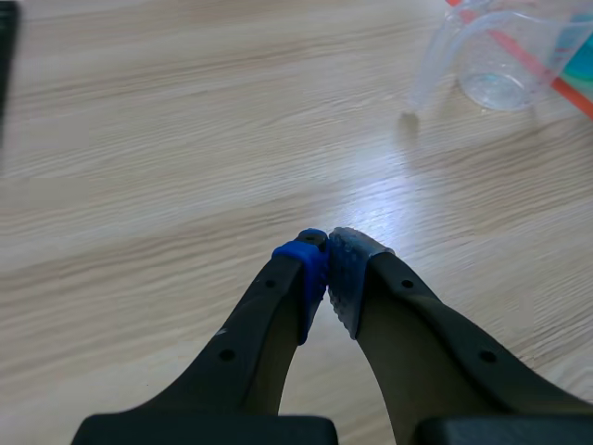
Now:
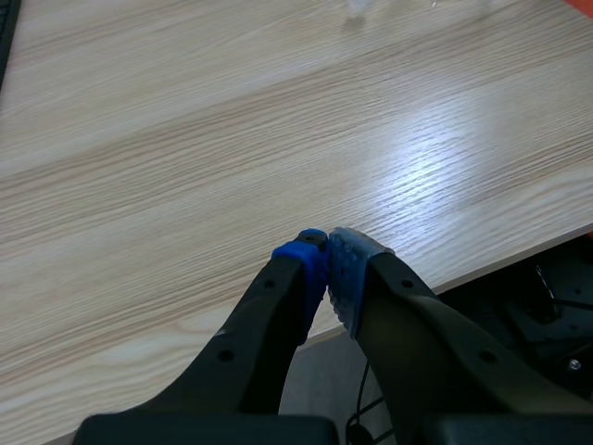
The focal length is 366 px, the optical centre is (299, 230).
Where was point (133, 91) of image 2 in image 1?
[169, 169]
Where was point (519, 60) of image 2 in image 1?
[574, 185]
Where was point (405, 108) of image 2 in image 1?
[477, 227]
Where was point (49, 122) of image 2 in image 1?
[64, 199]
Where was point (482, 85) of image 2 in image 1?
[546, 209]
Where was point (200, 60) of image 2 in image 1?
[246, 140]
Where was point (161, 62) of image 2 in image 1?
[199, 136]
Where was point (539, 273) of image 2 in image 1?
hidden
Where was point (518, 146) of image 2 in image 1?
out of view
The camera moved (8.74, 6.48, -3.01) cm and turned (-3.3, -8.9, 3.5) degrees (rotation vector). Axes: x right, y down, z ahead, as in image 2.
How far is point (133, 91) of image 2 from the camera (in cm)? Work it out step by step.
Same point in image 1: (169, 169)
Lens distortion: small
Without the rotation = (169, 169) rotated by (3.3, 8.9, -3.5) degrees = (225, 156)
Shift in x = 225 − 133 = 92 px
Pixels from centre = 225 − 299 = -74 px
Depth = (focal length × move right − pixels from centre × move ahead) / shift = (366 × 8.74 − (-74) × (-3.01)) / 92 = (3198.84 − 222.74) / 92 = 2976.1 / 92 = 32.3 cm
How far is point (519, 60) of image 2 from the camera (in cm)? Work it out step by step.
Same point in image 1: (574, 185)
Lens distortion: small
Without the rotation = (574, 185) rotated by (3.3, 8.9, -3.5) degrees = (675, 134)
Shift in x = 675 − 519 = 156 px
Pixels from centre = 675 − 299 = 376 px
Depth = (focal length × move right − pixels from centre × move ahead) / shift = (366 × 8.74 − 376 × (-3.01)) / 156 = (3198.84 − (-1131.76)) / 156 = 4330.6 / 156 = 27.8 cm
